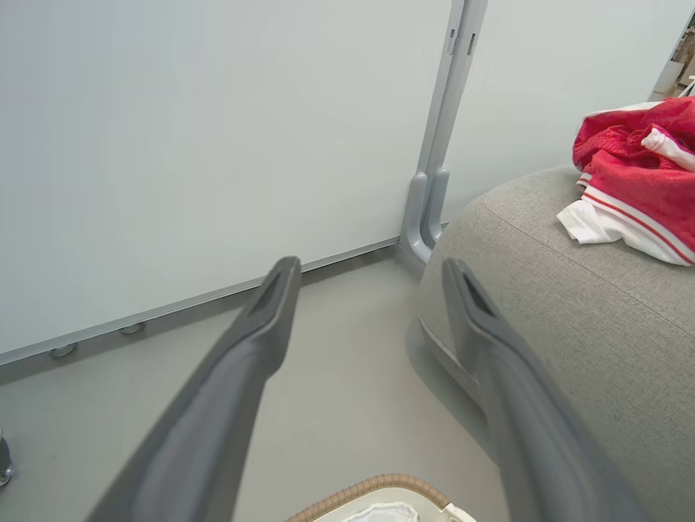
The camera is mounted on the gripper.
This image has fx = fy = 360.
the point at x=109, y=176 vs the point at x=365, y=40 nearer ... the point at x=109, y=176
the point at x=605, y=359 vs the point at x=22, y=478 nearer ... the point at x=605, y=359
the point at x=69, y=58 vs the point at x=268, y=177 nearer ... the point at x=69, y=58
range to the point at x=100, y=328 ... 555 mm
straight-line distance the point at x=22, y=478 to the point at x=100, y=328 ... 207 mm
